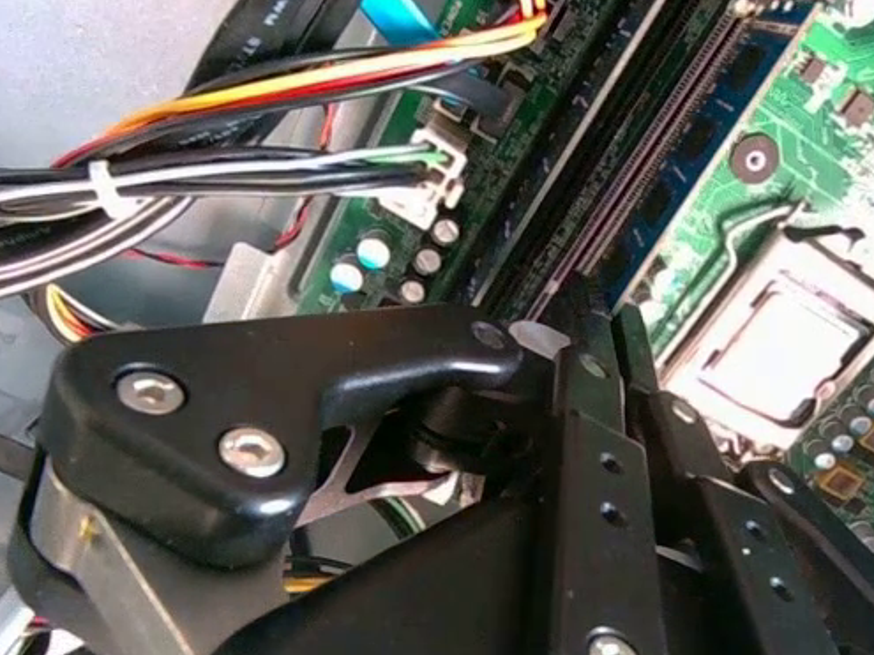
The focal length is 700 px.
width (the processor socket) ... 0.054 metres.
true distance the motherboard at x=848, y=216 to the processor socket at x=781, y=345 ... 0.037 metres.
